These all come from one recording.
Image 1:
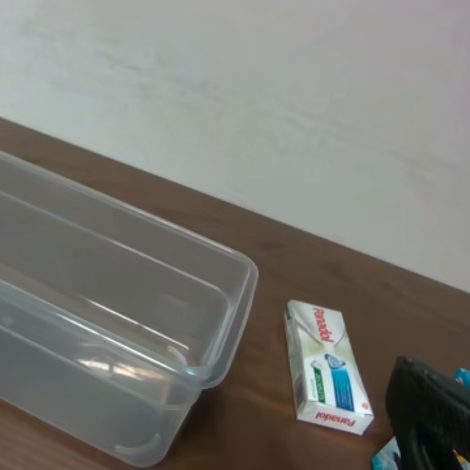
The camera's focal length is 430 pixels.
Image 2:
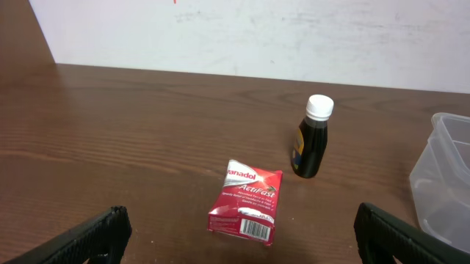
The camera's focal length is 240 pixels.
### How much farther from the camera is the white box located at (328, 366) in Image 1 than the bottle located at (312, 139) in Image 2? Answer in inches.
1.8 inches

